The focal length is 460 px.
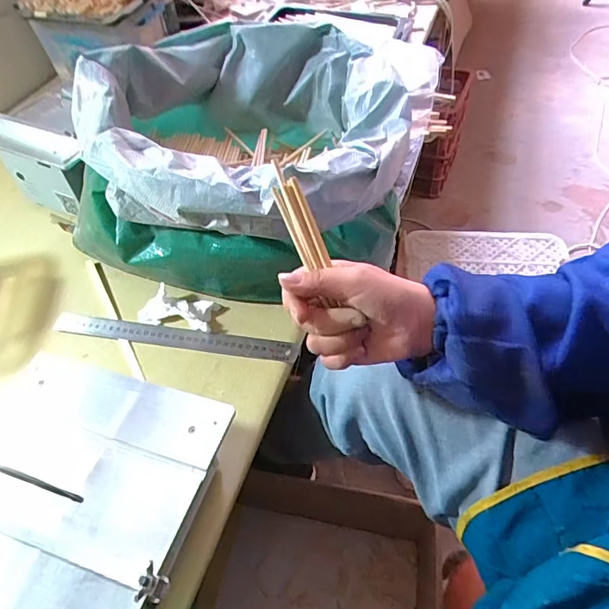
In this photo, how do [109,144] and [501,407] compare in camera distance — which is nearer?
[501,407]

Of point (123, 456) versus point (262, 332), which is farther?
point (262, 332)

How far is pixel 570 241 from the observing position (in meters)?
1.628

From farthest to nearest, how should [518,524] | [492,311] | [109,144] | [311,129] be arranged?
[311,129] → [109,144] → [518,524] → [492,311]

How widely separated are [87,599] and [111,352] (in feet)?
1.000

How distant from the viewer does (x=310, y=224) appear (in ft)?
1.219

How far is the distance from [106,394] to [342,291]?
24.9cm

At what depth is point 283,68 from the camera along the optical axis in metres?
0.615

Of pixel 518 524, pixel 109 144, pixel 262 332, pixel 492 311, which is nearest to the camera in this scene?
pixel 492 311

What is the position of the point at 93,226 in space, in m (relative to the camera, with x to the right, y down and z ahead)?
(-0.267, -0.098, 0.588)

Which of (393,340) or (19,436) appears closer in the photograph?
(393,340)

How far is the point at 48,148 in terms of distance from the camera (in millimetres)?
654

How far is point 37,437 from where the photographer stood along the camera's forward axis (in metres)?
0.419

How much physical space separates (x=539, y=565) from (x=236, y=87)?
63.8cm

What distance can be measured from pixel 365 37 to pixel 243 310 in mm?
809

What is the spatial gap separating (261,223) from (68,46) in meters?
0.798

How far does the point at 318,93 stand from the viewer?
62.6 cm

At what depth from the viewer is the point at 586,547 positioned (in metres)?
0.357

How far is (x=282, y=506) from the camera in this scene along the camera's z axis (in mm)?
794

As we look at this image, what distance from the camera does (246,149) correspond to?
62.9 centimetres

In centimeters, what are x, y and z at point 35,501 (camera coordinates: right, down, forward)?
(-22.1, 16.2, 38.2)

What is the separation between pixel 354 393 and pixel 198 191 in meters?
0.254

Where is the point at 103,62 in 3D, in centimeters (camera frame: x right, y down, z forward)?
(-23.9, -28.8, 55.2)
